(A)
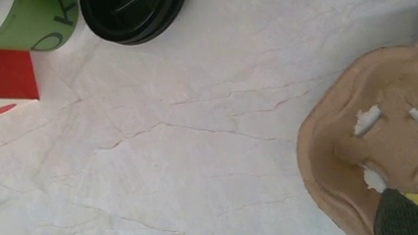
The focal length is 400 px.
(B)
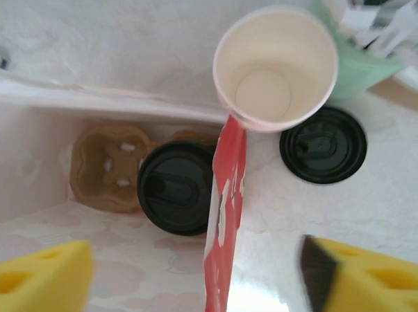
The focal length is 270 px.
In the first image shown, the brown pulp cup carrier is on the right.
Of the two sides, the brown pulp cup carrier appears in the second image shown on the left.
